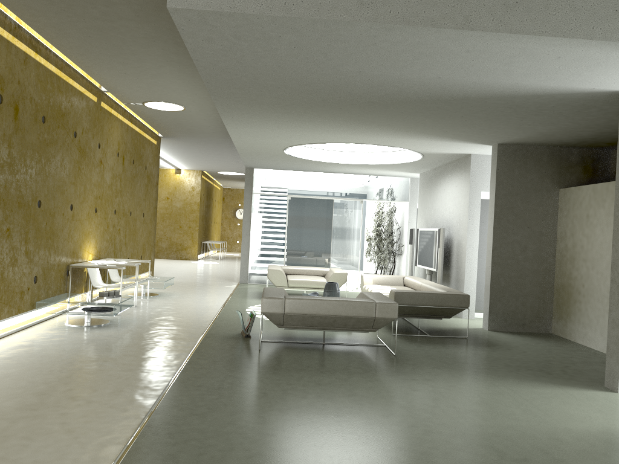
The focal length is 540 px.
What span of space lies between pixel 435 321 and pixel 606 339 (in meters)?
2.43

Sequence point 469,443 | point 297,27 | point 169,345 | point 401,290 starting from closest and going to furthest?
point 469,443 < point 297,27 < point 169,345 < point 401,290

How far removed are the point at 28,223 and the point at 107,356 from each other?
80.5 inches

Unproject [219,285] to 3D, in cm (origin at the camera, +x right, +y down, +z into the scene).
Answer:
(-197, 118, 1178)

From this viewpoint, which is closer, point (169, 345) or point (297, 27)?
point (297, 27)

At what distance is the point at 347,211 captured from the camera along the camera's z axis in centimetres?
1260

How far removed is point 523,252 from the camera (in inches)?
305

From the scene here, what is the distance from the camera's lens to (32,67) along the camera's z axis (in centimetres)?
600

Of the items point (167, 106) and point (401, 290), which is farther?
point (167, 106)

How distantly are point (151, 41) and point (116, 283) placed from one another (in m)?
4.87

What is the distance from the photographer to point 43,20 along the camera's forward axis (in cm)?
547

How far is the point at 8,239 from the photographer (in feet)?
18.6

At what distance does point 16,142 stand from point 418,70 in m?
4.24

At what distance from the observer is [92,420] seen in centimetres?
347

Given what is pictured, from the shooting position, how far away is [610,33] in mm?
3660

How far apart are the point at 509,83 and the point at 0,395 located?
4803 millimetres

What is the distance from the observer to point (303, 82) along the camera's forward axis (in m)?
5.07

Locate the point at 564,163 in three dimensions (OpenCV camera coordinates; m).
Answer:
(3.71, -1.00, 7.78)

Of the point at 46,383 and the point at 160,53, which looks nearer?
the point at 46,383

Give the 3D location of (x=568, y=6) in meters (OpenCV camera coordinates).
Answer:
(1.76, -1.53, 3.64)

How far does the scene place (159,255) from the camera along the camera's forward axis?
63.7ft

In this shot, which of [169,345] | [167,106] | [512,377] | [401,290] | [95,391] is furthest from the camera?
[167,106]

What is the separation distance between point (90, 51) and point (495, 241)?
592 cm
